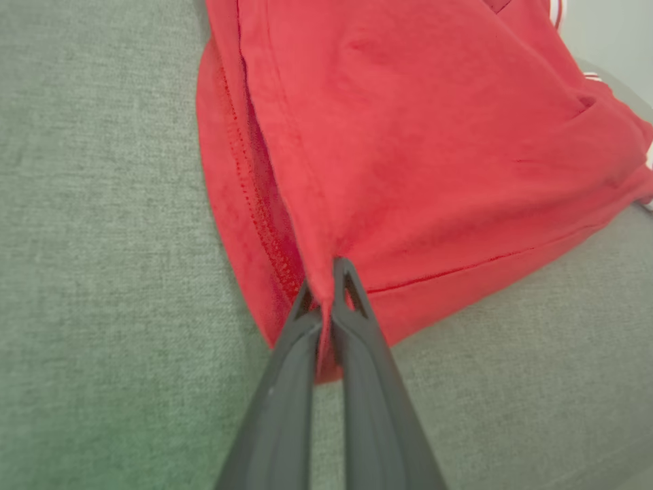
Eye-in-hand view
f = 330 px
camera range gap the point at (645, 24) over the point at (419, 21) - 47 centimeters
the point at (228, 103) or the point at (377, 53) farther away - The point at (377, 53)
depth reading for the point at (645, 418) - 16 centimeters
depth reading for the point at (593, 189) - 19 centimeters
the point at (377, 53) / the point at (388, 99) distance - 3 centimeters
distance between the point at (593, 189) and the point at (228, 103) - 21 centimeters
